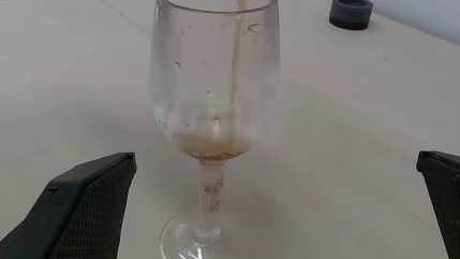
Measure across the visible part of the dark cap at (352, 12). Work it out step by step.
Actual size ≈ 6.2 cm
Edge pixels: (331, 9), (370, 16)
Apparent size = sqrt((370 - 331)^2 + (16 - 9)^2) = 40 px
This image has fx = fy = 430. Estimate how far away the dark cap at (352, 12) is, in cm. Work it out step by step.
Distance from the camera = focal length * actual size / apparent size = 430 * 6.2 / 40 = 66.7 cm
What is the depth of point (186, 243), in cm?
31.1
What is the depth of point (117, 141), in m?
0.398
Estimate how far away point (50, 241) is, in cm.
6.2
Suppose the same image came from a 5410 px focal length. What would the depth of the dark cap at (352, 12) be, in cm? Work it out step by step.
Distance from the camera = focal length * actual size / apparent size = 5410 * 6.2 / 40 = 838.5 cm
